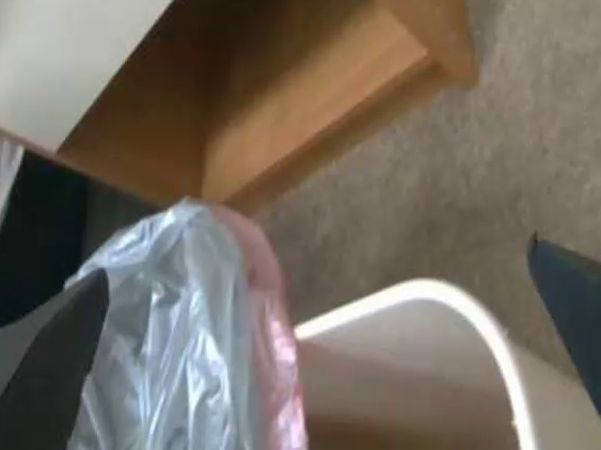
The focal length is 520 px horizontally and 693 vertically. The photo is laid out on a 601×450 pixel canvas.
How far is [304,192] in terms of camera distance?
685mm

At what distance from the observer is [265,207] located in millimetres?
735

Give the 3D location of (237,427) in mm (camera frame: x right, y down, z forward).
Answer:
(-28, 68, 231)

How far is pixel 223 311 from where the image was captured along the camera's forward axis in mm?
243

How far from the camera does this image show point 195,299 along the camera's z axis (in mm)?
247

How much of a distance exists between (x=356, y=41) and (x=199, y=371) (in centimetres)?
41.1

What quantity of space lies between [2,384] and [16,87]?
0.491 m

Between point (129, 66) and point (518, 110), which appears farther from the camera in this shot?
point (129, 66)

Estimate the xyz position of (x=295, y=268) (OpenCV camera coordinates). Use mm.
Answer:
(-8, 42, 670)

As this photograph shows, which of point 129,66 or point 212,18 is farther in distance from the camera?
point 212,18

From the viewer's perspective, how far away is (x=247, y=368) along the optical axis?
23.8cm

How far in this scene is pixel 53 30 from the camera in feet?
1.457

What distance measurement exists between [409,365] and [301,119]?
1.234 ft

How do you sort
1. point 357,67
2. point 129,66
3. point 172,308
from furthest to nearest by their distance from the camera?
point 129,66
point 357,67
point 172,308

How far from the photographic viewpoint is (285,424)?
0.789 feet

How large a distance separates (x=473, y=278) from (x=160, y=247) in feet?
1.105

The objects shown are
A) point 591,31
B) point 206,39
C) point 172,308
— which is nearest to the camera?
point 172,308

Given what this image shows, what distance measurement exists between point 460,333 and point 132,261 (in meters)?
0.160

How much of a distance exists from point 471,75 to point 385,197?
0.133 meters

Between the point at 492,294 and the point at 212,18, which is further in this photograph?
the point at 212,18

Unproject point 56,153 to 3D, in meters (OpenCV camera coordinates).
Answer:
(-0.287, -0.063, 0.592)

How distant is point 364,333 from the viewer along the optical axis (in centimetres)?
24.1

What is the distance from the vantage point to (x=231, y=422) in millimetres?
231
